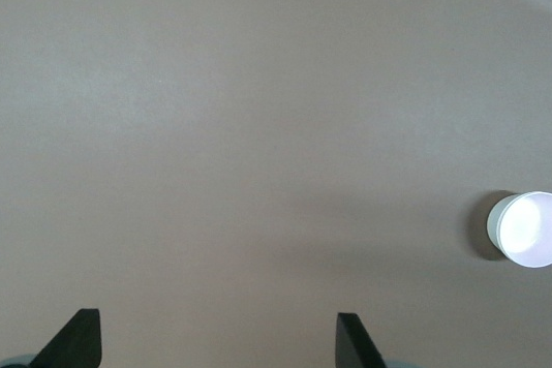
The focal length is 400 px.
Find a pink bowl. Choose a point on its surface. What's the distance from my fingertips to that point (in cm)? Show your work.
Where the fingertips would meet: pixel (218, 335), depth ≈ 16.4 cm
Pink bowl: pixel (530, 230), depth ≈ 63.9 cm
Ahead = object depth − fingertip depth = 63.9 − 16.4 = 47.5 cm
Right of the fingertips ≈ 47.2 cm
Down from the fingertips ≈ 1.1 cm
Distance = √(ahead² + right² + down²) = √(47.5² + 47.2² + 1.1²) = 67.0 cm
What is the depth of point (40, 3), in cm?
61.6
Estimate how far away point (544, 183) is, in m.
0.657
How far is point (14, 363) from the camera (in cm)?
13.0
